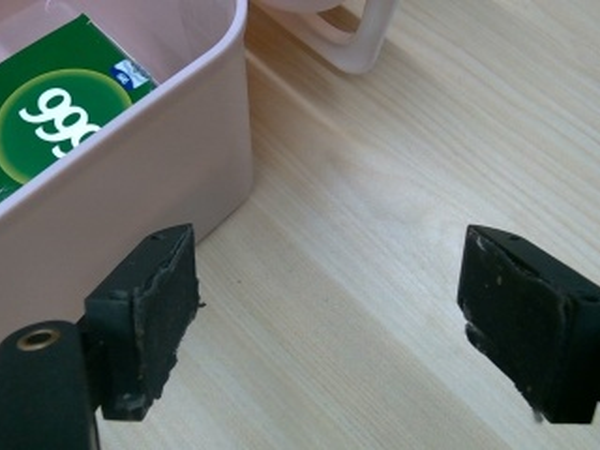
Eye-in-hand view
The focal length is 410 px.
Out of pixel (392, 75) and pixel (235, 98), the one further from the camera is pixel (392, 75).
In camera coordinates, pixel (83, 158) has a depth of 0.102 m.
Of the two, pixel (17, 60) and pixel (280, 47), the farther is pixel (280, 47).
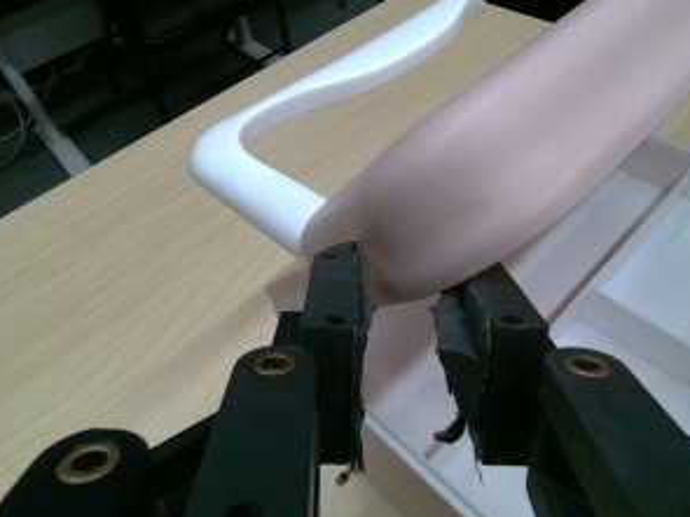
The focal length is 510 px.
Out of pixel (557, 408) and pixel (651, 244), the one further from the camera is pixel (651, 244).
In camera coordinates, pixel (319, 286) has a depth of 0.088 m.
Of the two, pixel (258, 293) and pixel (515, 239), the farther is pixel (258, 293).
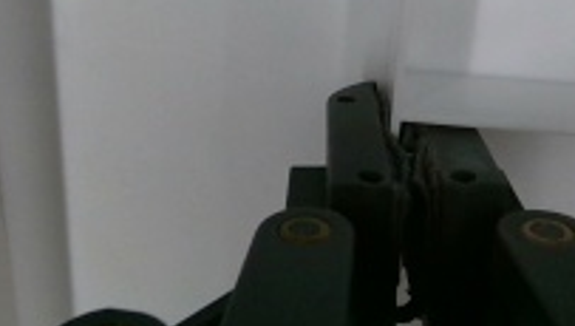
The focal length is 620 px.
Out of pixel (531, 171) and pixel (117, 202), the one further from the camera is pixel (117, 202).
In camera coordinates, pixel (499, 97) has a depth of 0.086 m.
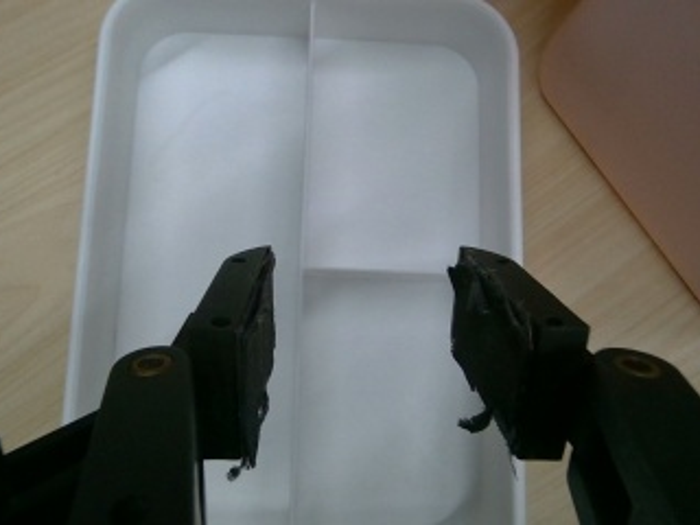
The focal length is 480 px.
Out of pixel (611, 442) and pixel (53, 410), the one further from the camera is pixel (53, 410).
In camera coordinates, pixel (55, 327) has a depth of 0.183 m.
